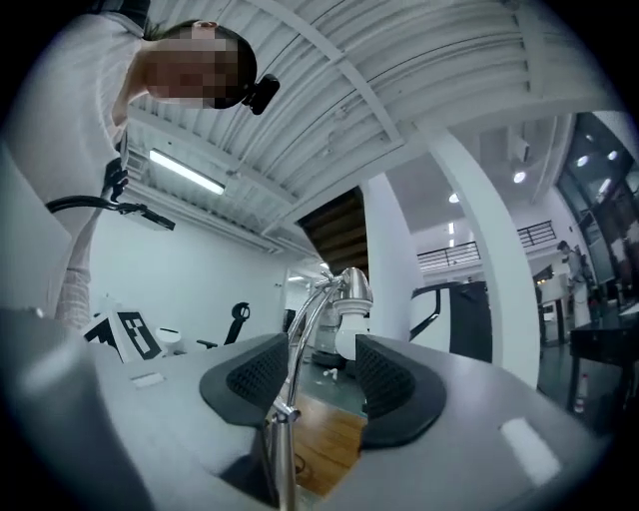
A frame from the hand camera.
1. At what distance from the camera does point (x=420, y=141) appear? Round it.
The distance between the lens and point (x=420, y=141) is 1.0 metres.
2. Where along the depth axis is point (x=313, y=278), counting from the camera? Round it.
From where the picture was taken, point (x=313, y=278) is about 4.0 metres away.
3. Please determine how far apart point (x=241, y=139) and point (x=385, y=280) are. Round it.
The real-world distance between point (x=241, y=139) and point (x=385, y=280) is approximately 2.1 metres.
4. I need to know: is point (x=385, y=280) over 0.65 metres from the camera?
Yep.
